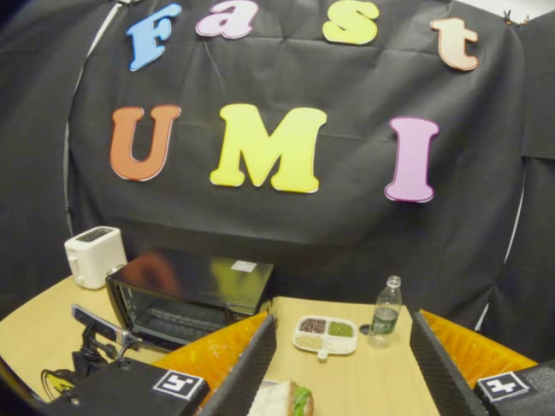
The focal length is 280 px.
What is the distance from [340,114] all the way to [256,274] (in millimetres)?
574

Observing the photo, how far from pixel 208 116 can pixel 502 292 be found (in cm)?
127.8

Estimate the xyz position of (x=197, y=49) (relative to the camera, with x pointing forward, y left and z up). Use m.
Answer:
(0.811, 0.334, 0.636)

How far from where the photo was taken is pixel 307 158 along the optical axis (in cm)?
81.7

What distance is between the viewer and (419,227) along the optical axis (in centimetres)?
78.6

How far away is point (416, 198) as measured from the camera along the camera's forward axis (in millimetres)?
765

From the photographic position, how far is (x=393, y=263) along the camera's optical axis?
82.0 centimetres

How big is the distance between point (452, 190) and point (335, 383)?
72.5 cm

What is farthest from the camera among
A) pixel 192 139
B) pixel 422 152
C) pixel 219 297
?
pixel 192 139

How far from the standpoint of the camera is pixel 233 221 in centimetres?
88.3

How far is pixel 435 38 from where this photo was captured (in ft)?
2.170

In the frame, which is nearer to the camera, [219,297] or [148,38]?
[219,297]

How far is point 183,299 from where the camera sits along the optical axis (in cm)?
46.0

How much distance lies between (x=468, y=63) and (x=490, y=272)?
883 mm

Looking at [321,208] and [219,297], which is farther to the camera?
[321,208]

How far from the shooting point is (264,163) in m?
0.841

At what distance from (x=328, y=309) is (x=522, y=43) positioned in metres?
1.376

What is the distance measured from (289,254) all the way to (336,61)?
2.368ft

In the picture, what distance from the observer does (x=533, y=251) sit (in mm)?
608

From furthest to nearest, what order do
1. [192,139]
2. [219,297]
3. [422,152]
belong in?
[192,139] > [422,152] > [219,297]

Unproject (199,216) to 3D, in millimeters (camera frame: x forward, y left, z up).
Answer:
(899, 264, -31)

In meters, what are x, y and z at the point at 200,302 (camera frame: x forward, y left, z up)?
(0.451, 0.145, -0.186)
